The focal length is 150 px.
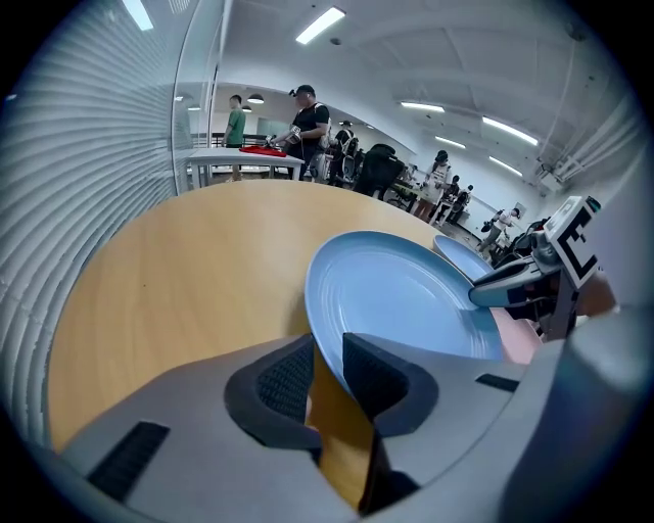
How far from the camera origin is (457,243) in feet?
1.322

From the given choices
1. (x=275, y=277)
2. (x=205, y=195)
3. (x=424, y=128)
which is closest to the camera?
(x=275, y=277)

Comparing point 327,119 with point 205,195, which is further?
point 327,119

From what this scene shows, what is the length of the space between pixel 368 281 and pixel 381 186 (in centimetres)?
172.9

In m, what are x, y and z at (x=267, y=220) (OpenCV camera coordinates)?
(-0.122, -0.082, 0.299)

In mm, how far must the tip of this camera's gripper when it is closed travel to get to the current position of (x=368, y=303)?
53

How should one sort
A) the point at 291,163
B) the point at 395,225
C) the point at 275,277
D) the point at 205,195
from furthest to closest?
the point at 291,163
the point at 395,225
the point at 205,195
the point at 275,277

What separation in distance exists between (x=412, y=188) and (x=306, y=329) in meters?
3.120

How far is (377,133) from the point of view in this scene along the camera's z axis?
16.023ft

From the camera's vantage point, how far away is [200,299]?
0.140m

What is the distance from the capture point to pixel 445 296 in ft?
0.545

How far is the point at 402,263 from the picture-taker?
191 mm

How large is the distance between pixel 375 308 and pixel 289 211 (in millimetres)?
293

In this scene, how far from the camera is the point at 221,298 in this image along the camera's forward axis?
0.149 meters

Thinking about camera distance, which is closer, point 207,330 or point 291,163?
point 207,330

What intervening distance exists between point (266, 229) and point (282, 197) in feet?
0.624

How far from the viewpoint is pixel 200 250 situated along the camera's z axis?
0.193m

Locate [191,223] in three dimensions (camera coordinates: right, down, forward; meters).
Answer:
(-0.260, -0.071, 0.238)

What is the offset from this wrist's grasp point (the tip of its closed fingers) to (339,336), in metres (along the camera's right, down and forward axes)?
(0.003, 0.013, 0.016)

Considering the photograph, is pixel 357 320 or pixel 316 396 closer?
pixel 316 396

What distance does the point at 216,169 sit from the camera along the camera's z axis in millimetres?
3240

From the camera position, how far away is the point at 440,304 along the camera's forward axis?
159 millimetres

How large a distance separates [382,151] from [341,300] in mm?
1696

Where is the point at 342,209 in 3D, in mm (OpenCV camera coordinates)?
(46, -147, 438)

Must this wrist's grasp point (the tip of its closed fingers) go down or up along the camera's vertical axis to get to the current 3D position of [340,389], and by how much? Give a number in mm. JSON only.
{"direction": "down", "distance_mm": 57}

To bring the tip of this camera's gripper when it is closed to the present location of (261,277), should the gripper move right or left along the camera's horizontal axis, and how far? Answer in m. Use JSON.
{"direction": "left", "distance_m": 0.091}

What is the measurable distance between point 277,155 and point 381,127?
560.2 cm
